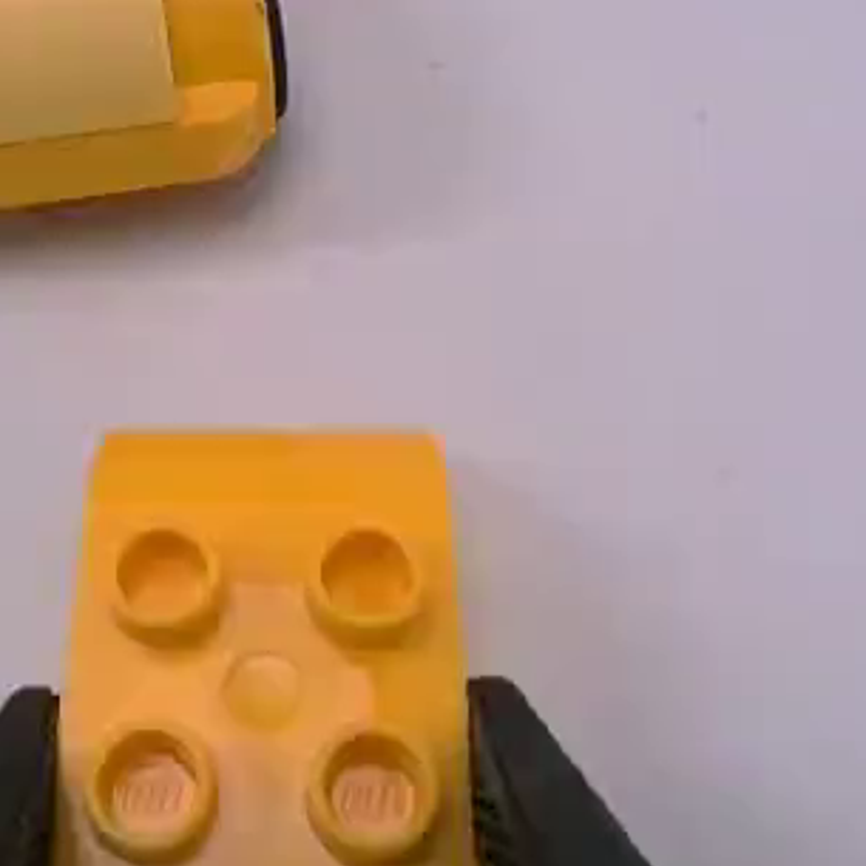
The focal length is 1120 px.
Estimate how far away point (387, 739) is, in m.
0.080
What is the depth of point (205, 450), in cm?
10.0
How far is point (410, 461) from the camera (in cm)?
9.8
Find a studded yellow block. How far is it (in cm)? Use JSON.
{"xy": [259, 813], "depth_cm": 8.0}
